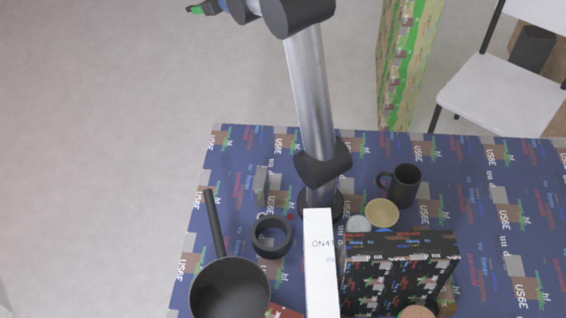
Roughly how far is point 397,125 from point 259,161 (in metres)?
1.32

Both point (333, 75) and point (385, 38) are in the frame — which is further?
point (333, 75)

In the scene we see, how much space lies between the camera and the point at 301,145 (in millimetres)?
1294

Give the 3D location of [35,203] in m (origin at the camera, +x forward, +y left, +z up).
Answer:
(2.309, 1.235, -0.222)

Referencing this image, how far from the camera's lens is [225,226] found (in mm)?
1148

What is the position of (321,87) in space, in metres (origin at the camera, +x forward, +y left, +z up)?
(0.857, -0.072, 0.133)

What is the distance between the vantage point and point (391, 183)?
3.665ft

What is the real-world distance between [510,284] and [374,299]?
1.138 feet

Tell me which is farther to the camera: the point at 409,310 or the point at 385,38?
the point at 385,38

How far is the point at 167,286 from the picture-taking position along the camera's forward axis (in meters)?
2.02

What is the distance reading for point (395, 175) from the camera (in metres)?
1.14

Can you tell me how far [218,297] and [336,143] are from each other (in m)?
0.43

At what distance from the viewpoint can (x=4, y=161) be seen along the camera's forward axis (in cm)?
247.9

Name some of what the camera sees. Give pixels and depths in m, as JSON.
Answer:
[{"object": "bowl", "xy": [381, 213], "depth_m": 1.149}, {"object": "box", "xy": [393, 270], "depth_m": 0.805}]

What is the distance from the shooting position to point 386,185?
1.20m

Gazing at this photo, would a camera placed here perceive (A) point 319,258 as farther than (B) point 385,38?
No

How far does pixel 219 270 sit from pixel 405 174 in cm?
50.7

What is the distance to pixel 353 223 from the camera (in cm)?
98.9
